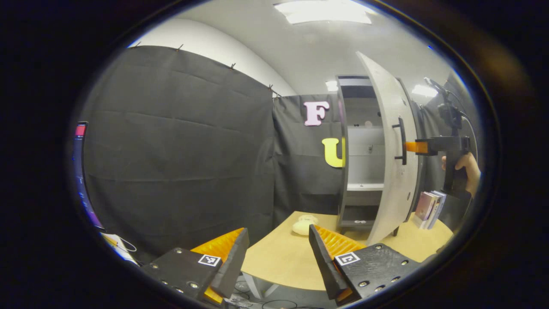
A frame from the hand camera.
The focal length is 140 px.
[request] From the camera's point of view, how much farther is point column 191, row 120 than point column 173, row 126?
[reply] 0.10 m
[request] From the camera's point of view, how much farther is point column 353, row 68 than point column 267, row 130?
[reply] 0.49 m
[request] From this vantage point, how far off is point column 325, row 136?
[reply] 1.30 m
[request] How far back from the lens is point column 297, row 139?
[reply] 1.37 m
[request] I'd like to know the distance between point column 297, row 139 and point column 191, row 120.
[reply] 0.99 m
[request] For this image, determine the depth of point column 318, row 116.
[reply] 1.40 m
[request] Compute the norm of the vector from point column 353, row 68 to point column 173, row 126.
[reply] 3.07 m
